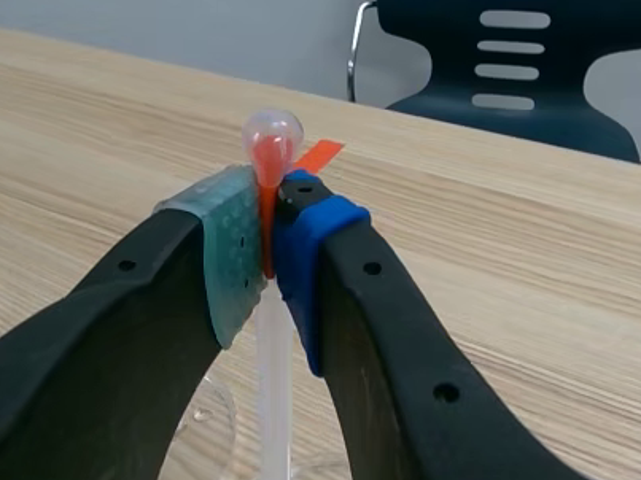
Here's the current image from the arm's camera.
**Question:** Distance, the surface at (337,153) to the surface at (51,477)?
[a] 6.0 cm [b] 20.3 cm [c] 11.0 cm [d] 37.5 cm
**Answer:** d

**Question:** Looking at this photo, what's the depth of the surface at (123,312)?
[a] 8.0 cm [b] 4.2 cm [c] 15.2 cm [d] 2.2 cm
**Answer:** a

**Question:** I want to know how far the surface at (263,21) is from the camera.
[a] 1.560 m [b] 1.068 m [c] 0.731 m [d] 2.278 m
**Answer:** b

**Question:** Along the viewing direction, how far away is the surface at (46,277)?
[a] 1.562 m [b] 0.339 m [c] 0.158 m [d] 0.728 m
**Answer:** b

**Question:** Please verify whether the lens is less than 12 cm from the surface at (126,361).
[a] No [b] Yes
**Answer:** b

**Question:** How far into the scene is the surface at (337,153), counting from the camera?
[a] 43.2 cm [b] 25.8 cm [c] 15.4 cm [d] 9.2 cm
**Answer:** a

